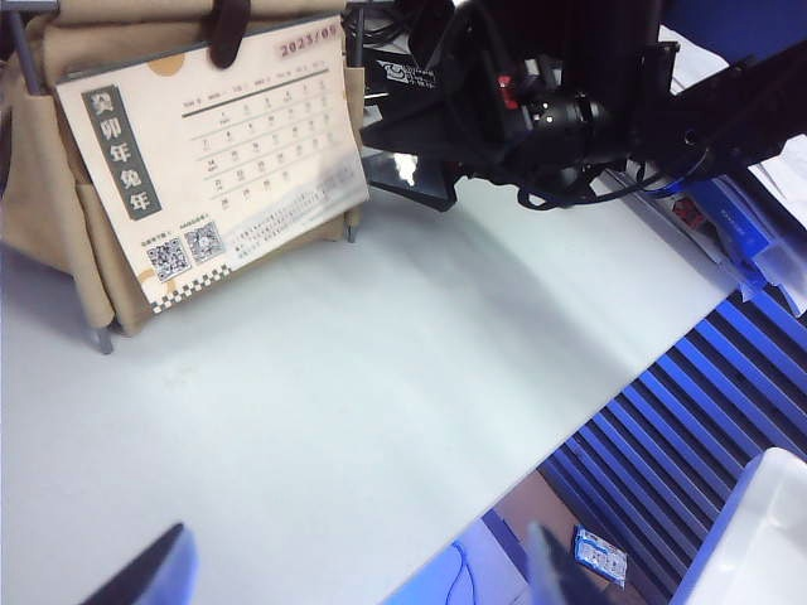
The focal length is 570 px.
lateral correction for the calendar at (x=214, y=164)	Left.
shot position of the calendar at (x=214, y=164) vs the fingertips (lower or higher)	Higher.
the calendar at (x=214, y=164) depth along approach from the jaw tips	9 in.
